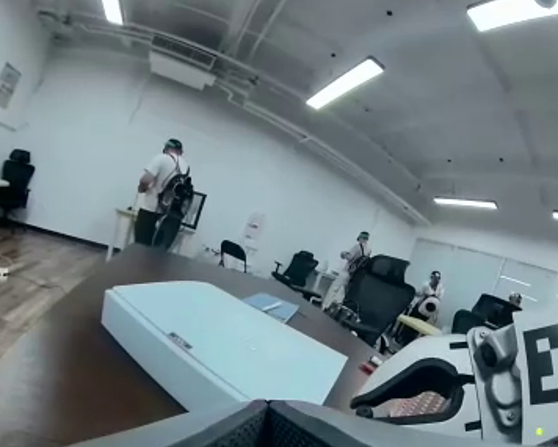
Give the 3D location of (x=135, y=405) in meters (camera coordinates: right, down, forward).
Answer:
(-0.146, 0.175, 0.166)

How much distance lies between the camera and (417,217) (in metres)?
5.083

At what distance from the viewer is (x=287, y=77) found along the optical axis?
12.533 feet

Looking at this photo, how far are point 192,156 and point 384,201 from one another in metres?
4.122

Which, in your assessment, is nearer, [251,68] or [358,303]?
[358,303]

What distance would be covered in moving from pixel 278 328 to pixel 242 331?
0.087 metres

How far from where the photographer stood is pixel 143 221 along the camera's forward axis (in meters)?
2.161

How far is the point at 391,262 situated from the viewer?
1475 mm

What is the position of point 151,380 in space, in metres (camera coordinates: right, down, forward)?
(-0.151, 0.176, 0.212)

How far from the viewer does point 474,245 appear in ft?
14.170

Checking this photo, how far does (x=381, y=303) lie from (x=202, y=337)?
1.393 m

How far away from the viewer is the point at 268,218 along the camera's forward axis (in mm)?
4195

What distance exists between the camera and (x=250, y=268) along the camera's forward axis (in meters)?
4.054

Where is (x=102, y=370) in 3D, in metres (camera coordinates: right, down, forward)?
(-0.203, 0.156, 0.192)

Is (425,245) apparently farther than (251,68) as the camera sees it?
Yes

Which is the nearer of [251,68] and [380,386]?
[380,386]

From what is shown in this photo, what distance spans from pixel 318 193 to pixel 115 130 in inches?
142.07

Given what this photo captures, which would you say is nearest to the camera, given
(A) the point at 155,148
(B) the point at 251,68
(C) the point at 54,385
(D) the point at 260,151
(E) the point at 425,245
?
(C) the point at 54,385

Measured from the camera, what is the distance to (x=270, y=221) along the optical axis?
13.804ft

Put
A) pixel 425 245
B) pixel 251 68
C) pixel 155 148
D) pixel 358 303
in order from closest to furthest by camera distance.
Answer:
pixel 358 303, pixel 251 68, pixel 155 148, pixel 425 245

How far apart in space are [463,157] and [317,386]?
526.8cm

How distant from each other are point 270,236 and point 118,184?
8.573ft

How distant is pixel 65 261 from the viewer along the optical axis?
7.341 feet
